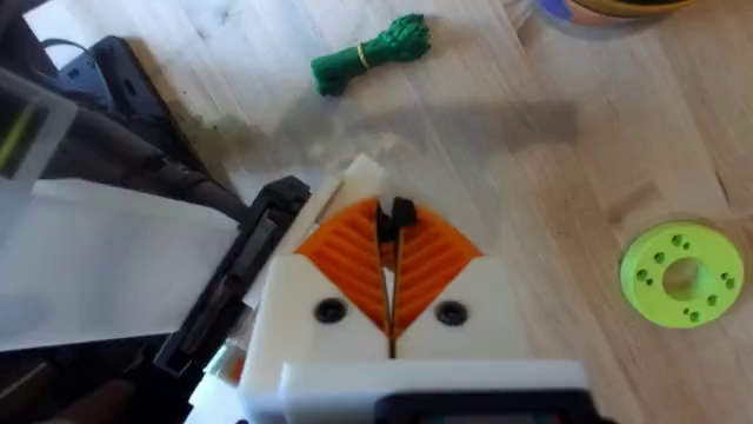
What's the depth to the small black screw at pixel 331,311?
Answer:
Around 5.6in.
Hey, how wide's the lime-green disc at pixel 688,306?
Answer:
Around 3.4in.
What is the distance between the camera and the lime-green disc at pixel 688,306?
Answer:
Around 13.8in.
